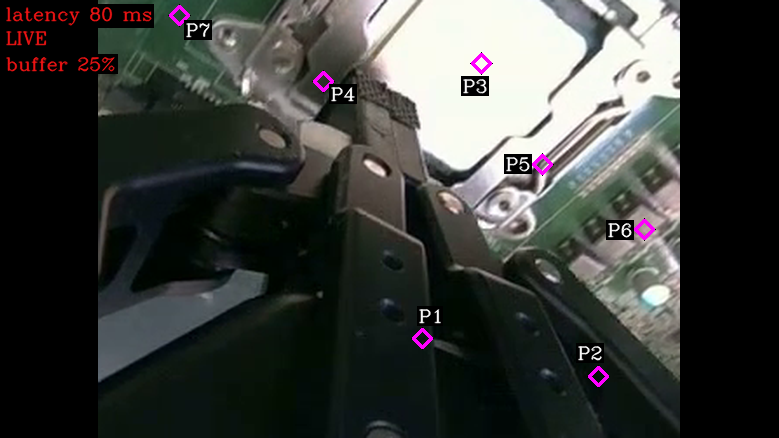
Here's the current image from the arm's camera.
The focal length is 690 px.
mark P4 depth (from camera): 15.9 centimeters.
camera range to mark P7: 15.3 centimeters.
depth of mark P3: 15.9 centimeters.
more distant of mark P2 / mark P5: Mark P5.
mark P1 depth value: 8.4 centimeters.
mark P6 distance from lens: 19.6 centimeters.
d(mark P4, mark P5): 6.2 centimeters.
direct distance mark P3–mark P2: 7.8 centimeters.
